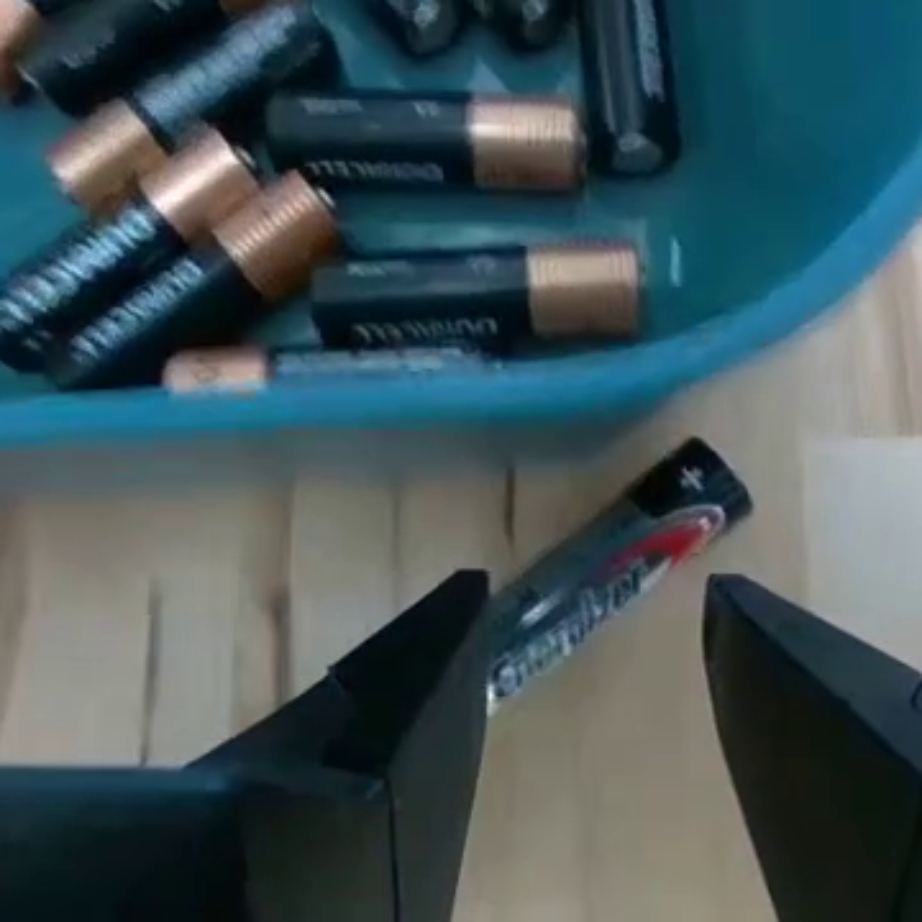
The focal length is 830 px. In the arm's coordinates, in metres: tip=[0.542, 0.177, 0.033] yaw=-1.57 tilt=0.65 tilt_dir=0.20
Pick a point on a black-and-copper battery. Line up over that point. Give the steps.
Black-and-copper battery: at (359, 139)
Spot straight below the gripper: (611, 621)
Gap right in the picture: about -0.035 m
Gap up in the picture: about 0.073 m
Picture right, in the arm's axes = (cos(yaw), sin(yaw)) = (cos(-1.57), sin(-1.57)) = (0.001, -1.000)
Picture up, in the arm's axes = (-sin(yaw), cos(yaw)) = (1.000, 0.001)
Move = gap right * picture right + gap up * picture up = -0.035 * (0.001, -1.000) + 0.073 * (1.000, 0.001) = (0.073, 0.035) m
Goal = tip + move = (0.542, 0.177) + (0.073, 0.035) = (0.615, 0.212) m
Distance to move = sqrt(0.073^2 + 0.035^2) = 0.081 m
Lined up before the move (within 0.02 m)? 0.081 >= 0.02, so no
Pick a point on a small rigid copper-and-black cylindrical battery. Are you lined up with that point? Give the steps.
Small rigid copper-and-black cylindrical battery: at (98, 259)
Spot straight below the gripper: (611, 621)
Gap right in the picture: about -0.074 m
Gap up in the picture: about 0.054 m
Picture right, in the arm's axes = (cos(yaw), sin(yaw)) = (cos(-1.57), sin(-1.57)) = (0.001, -1.000)
Picture up, in the arm's axes = (-sin(yaw), cos(yaw)) = (1.000, 0.001)
Move = gap right * picture right + gap up * picture up = -0.074 * (0.001, -1.000) + 0.054 * (1.000, 0.001) = (0.054, 0.074) m
Goal = tip + move = (0.542, 0.177) + (0.054, 0.074) = (0.596, 0.251) m
Distance to move = sqrt(0.054^2 + 0.074^2) = 0.092 m
Lined up (within 0.02 m)? 0.092 >= 0.02, so no
